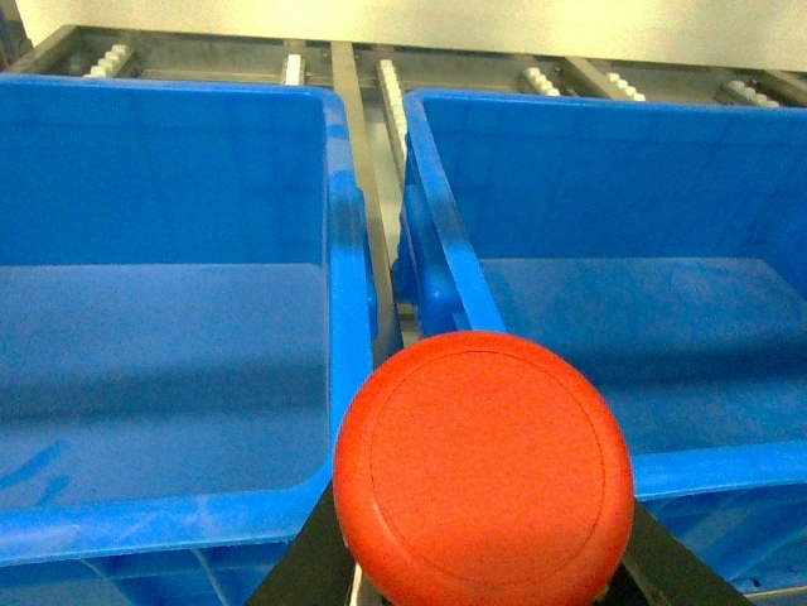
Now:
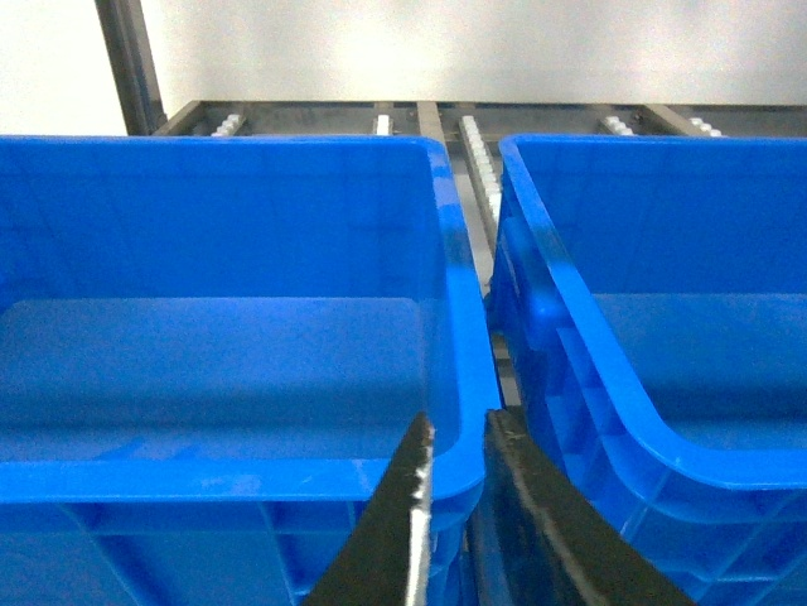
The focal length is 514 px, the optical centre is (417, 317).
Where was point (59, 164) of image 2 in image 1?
out of view
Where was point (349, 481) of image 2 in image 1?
[189, 525]
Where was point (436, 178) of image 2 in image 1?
[331, 139]
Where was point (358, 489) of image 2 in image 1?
[198, 533]
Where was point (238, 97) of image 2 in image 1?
[123, 23]
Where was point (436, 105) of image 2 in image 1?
[352, 46]
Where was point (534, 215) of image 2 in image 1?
[432, 184]
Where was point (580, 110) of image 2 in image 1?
[502, 59]
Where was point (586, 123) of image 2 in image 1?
[508, 73]
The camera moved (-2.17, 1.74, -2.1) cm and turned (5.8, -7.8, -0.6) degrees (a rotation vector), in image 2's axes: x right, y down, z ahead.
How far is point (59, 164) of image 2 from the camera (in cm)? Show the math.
Match in image 1: out of view, so can't triangulate
Estimated depth ≈ 40.5 cm
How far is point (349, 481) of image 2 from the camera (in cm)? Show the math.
Match in image 1: (189, 525)
Lens distortion: small
With the camera's turn undone = (189, 525) rotated by (-5.8, 7.8, 0.6) degrees = (258, 574)
Shift in y = 574 - 481 = 93 px
Pixels from centre = 574 - 317 = 257 px
Depth = (focal length * move down - pixels from centre * move ahead) / shift = (514 * 1.74 - 257 * (-2.1)) / 93 = (894.36 - (-539.7)) / 93 = 1434.06 / 93 = 15.4 cm
